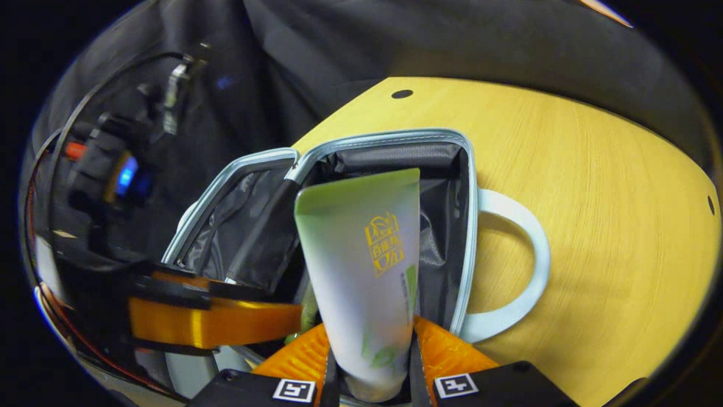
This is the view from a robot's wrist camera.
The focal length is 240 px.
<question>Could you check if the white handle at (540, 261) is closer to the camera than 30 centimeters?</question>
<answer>Yes</answer>
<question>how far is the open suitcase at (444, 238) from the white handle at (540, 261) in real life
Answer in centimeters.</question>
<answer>10.1 centimeters</answer>
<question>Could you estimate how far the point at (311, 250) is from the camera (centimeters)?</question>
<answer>7.0 centimeters</answer>
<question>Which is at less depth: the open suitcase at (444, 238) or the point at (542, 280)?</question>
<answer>The point at (542, 280)</answer>
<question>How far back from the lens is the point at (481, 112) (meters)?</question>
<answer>0.406 meters</answer>
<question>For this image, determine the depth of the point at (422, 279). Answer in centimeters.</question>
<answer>20.4 centimeters</answer>
